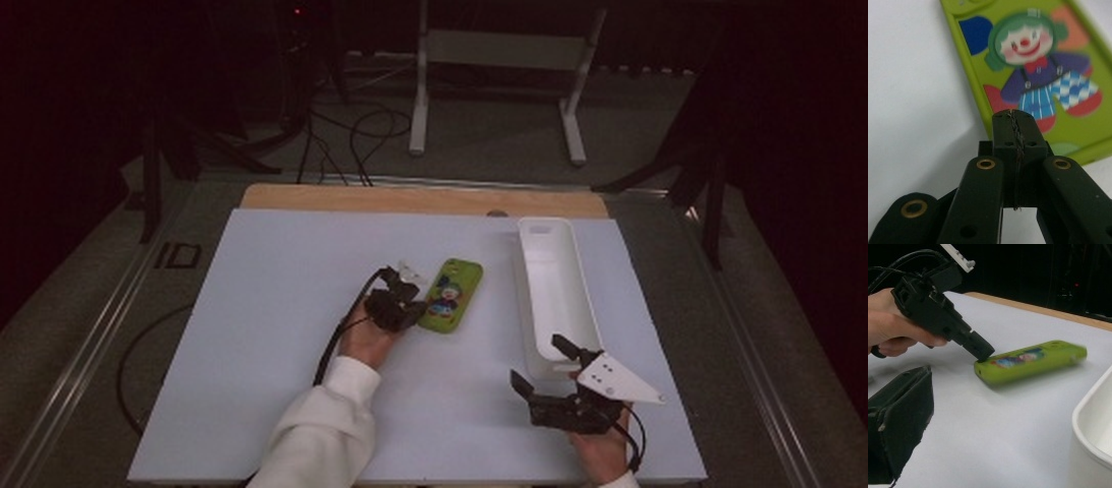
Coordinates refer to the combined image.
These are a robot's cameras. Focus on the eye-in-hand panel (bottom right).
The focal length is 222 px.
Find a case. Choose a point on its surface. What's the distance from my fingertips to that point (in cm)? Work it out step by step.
Where the fingertips would meet: at (1021, 378), depth ~ 11.2 cm
Case: at (1033, 362), depth ~ 28.7 cm
Ahead = object depth - fingertip depth = 28.7 - 11.2 = 17.5 cm
Right of the fingertips ~ 2.9 cm
Down from the fingertips ~ -1.0 cm
Total distance = sqrt(ahead**2 + right**2 + down**2) = sqrt(17.5**2 + 2.9**2 + (-1.0)**2) = 17.8 cm
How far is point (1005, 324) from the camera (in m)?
0.457
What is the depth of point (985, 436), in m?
0.219
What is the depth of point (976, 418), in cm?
24.0
